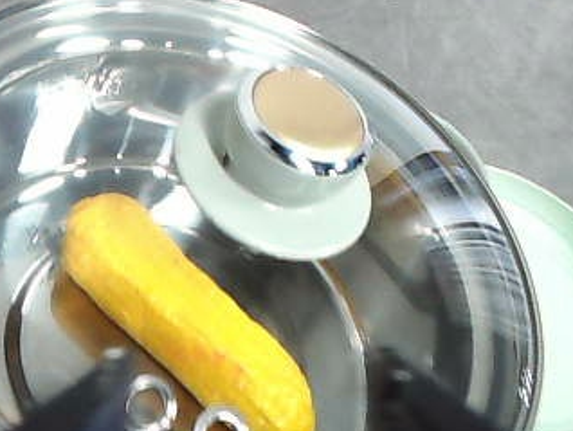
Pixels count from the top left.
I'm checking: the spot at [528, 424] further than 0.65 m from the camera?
Nope
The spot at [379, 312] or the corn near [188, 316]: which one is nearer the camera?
Should be the corn near [188, 316].
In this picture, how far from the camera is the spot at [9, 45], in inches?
The depth is 11.7 in.
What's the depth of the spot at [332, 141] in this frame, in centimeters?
It's 24.9 cm away.
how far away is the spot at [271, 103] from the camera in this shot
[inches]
Close to 9.8 in.
